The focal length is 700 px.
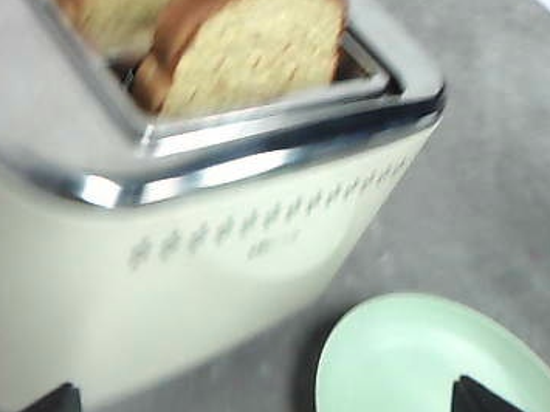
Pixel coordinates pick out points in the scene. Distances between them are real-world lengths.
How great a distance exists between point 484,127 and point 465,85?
7.4 centimetres

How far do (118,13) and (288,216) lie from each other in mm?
119

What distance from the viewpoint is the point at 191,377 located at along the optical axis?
16.48 inches

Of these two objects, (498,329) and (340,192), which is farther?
(498,329)

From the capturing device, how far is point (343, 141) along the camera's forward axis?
316 millimetres

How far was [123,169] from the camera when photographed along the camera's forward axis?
0.251 metres

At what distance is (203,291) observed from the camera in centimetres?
32.8

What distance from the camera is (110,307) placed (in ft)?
0.955

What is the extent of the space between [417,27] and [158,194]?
2.269 feet

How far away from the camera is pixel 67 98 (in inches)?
10.50

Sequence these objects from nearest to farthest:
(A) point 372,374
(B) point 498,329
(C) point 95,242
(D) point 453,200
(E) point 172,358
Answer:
(C) point 95,242 < (E) point 172,358 < (A) point 372,374 < (B) point 498,329 < (D) point 453,200

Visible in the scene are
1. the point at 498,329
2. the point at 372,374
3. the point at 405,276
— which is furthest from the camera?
the point at 405,276

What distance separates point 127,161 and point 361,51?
6.55 inches

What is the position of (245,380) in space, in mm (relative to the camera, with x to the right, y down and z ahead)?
(-18, 108, 431)

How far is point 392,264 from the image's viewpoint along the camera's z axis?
55.9cm

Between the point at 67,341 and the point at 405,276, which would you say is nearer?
the point at 67,341

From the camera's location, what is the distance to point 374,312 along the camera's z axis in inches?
19.22

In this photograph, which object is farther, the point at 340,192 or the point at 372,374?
the point at 372,374

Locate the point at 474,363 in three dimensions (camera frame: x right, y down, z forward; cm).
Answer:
(14.5, 11.4, 50.8)

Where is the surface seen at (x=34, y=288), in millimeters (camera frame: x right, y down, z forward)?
(-94, 33, 274)

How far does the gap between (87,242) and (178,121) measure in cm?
6.1

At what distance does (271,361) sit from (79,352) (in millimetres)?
168

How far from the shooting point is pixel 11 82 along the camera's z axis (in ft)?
0.857
